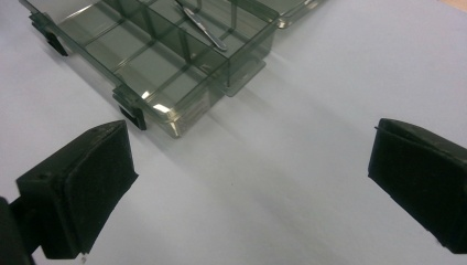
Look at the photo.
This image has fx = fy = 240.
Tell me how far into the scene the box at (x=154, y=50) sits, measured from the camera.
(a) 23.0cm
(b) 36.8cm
a
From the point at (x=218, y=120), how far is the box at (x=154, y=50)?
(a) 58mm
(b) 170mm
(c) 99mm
c
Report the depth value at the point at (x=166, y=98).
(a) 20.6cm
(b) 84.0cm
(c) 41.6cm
a
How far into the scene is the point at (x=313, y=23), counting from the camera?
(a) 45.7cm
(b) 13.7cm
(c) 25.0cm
c
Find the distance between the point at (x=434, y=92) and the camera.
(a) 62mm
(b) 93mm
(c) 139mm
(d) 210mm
d
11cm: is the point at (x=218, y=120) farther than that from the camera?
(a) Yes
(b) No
a
